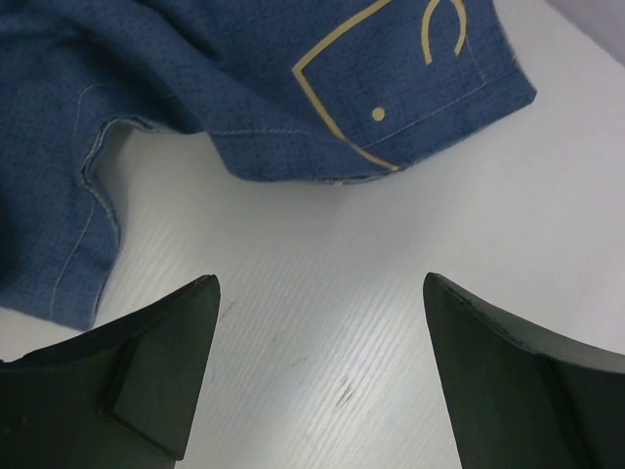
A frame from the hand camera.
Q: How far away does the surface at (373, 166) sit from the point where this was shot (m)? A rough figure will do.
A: 0.19 m
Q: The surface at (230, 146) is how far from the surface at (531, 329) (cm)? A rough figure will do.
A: 12 cm
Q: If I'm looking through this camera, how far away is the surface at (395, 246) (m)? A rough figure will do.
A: 0.22 m
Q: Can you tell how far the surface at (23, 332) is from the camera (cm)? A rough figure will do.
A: 20 cm
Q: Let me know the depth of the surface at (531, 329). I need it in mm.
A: 89 mm
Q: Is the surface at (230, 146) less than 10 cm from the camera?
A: Nope
